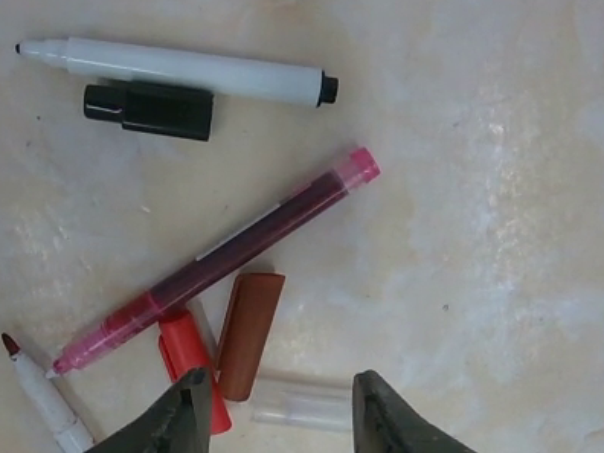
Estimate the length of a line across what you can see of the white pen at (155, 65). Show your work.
Real size ≈ 8.4 cm
Opposite edges: (15, 47), (336, 90)
Apparent size = √((336 - 15)² + (90 - 47)²) = 324 px
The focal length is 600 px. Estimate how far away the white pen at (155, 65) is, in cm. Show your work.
Depth = focal length · real size / apparent size = 600 · 8.4 / 324 = 15.6 cm
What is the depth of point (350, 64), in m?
0.164
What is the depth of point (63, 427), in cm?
19.2
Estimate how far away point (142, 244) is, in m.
0.179
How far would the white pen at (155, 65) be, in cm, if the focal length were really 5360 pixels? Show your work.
Depth = focal length · real size / apparent size = 5360 · 8.4 / 324 = 139.0 cm
